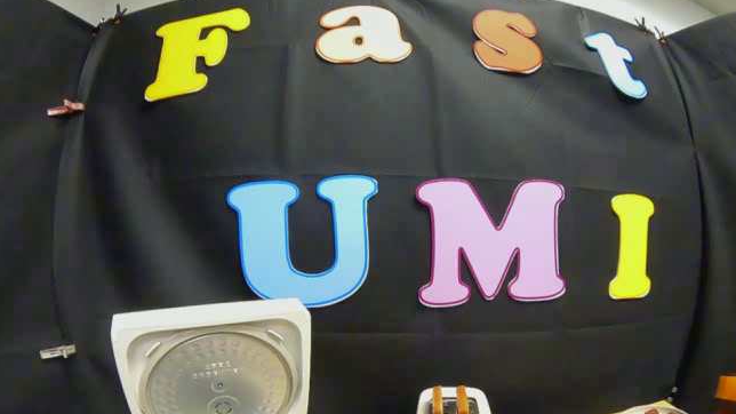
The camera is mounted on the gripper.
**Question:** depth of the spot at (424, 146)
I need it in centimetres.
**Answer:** Estimated at 81.9 centimetres.

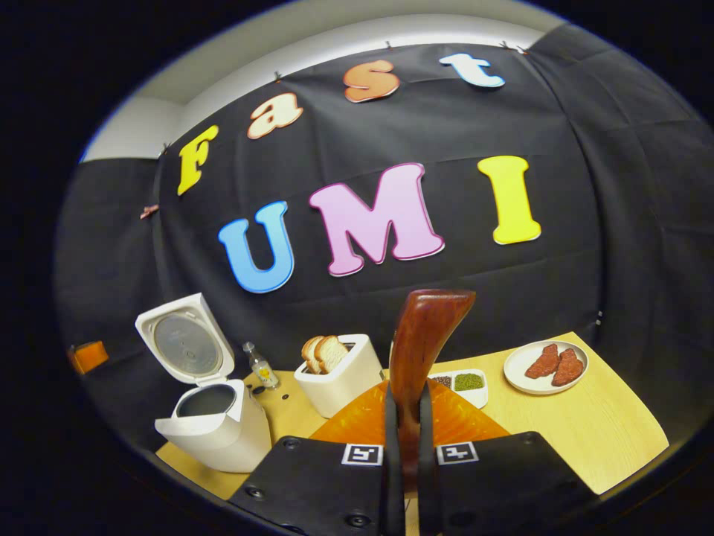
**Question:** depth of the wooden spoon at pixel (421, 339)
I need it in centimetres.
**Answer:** Estimated at 9.2 centimetres.

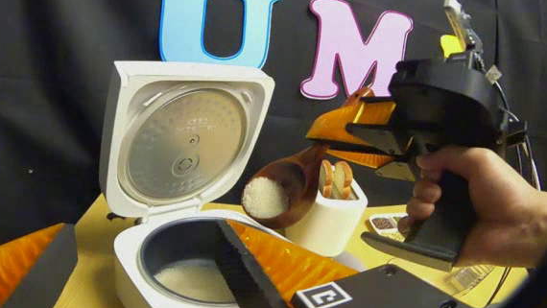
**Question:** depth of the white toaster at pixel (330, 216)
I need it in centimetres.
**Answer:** Estimated at 61.4 centimetres.

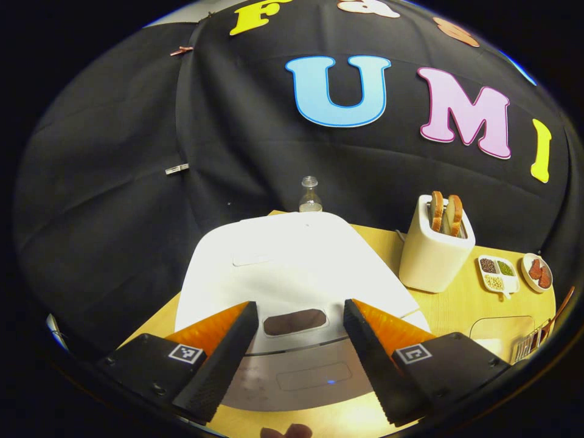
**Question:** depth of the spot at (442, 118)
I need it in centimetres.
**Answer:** Estimated at 36.9 centimetres.

